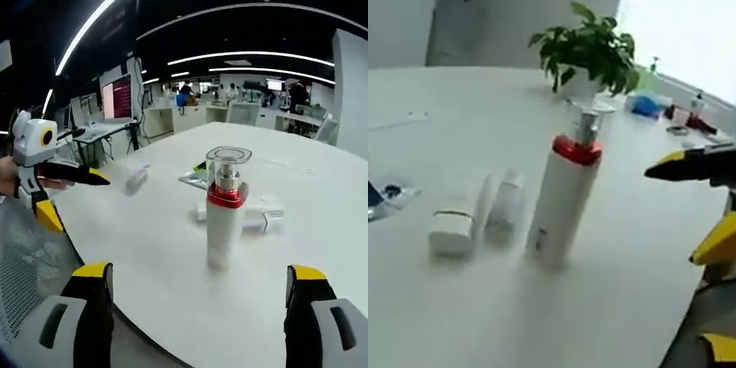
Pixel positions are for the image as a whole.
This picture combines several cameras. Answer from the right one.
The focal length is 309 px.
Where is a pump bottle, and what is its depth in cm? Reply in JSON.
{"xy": [564, 200], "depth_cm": 26.6}
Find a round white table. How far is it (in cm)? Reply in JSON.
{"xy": [484, 348], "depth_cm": 22.0}
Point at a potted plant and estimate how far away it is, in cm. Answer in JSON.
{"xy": [585, 49], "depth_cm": 88.6}
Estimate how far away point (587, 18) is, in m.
0.971
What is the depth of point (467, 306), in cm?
25.2
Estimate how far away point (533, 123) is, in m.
0.710
